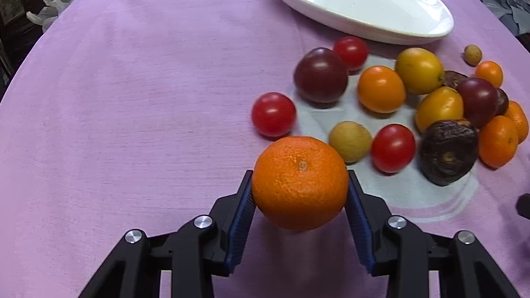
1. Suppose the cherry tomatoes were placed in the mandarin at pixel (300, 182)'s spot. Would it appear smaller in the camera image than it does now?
no
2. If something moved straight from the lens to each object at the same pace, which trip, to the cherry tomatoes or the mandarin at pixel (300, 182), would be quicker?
the mandarin
